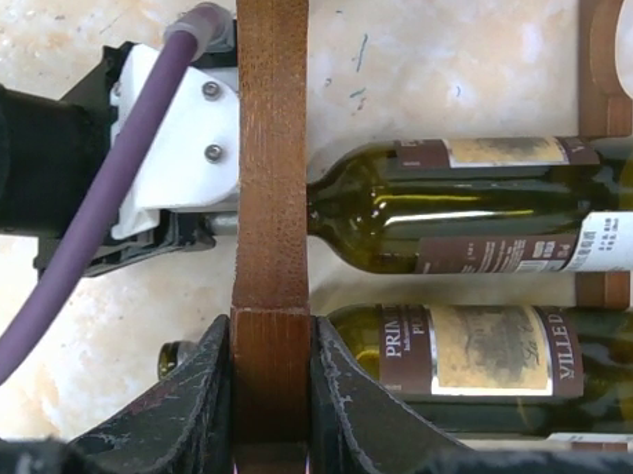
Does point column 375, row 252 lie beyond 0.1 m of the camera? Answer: yes
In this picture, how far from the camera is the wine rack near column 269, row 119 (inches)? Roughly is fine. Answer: 5 in
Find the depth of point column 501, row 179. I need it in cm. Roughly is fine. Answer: 30 cm
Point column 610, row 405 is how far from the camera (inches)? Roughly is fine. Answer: 12 in
